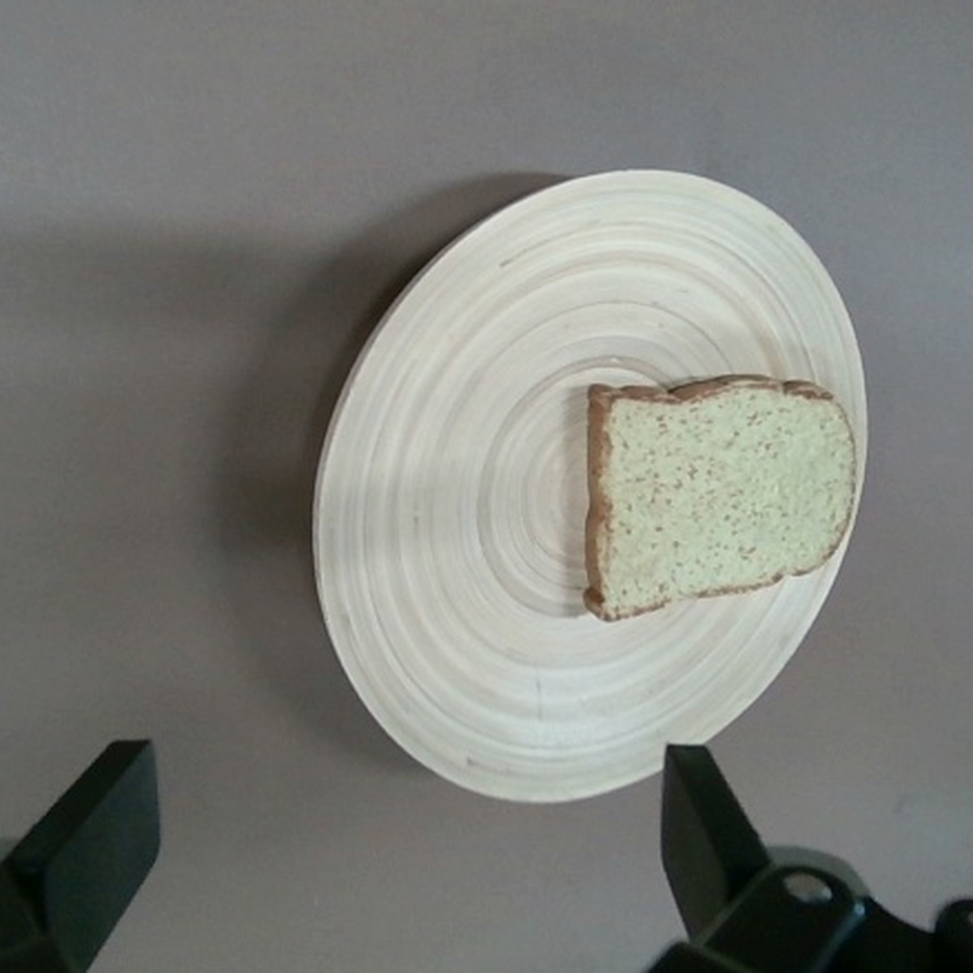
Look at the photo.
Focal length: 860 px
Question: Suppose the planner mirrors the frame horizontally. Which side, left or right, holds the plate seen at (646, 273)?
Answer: left

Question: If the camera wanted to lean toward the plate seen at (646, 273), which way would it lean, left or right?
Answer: right

